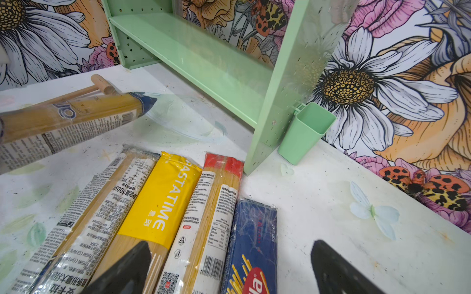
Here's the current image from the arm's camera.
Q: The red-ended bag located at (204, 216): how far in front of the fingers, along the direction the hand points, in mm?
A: 122 mm or so.
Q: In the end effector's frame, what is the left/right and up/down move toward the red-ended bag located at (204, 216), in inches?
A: The sideways and vertical offset from the gripper's axis to the red-ended bag located at (204, 216) is 1.5 in to the left and 4.0 in down.
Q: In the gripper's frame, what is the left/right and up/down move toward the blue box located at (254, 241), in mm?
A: The alignment correction needed for the blue box located at (254, 241) in the tool frame is 36 mm to the right and 117 mm down.
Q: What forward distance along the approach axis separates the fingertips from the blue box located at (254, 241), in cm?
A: Close to 9.3 cm.
